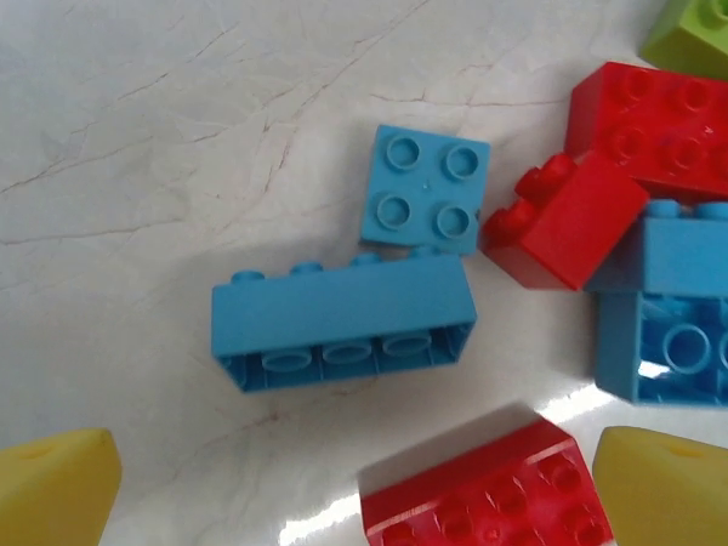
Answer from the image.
Question: What depth does the camera see pixel [39, 20] at?
[a] 24.8 cm
[b] 43.1 cm
[c] 14.3 cm
Answer: c

Question: Checking: how far is pixel [226, 364] from my camera right now?
[a] 5.4 cm
[b] 11.6 cm
[c] 2.5 cm
[d] 1.2 cm
Answer: b

Question: How far are pixel [385, 277] and pixel [39, 20] from each other?
[a] 7.8 cm
[b] 13.4 cm
Answer: b

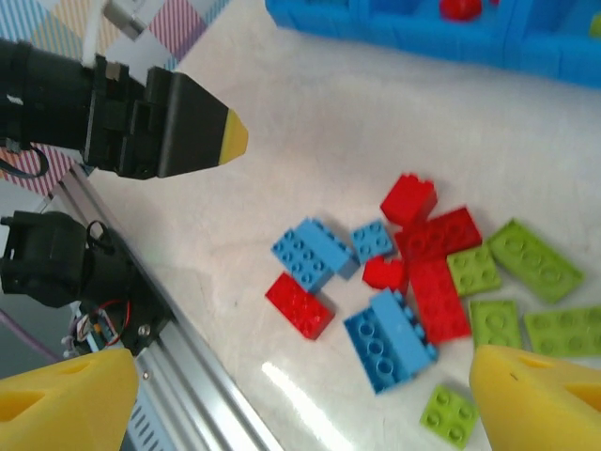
Question: What depth does the camera see pixel [110, 224] at?
[a] 54.9 cm
[b] 27.3 cm
Answer: a

Question: Checking: how far is pixel [516, 22] from my camera right now?
[a] 14.3 cm
[b] 59.1 cm
[c] 29.1 cm
Answer: c

Question: How far are pixel [566, 120] and pixel [116, 429] from each other?
[a] 19.0 cm
[b] 38.1 cm
[c] 76.5 cm
Answer: b

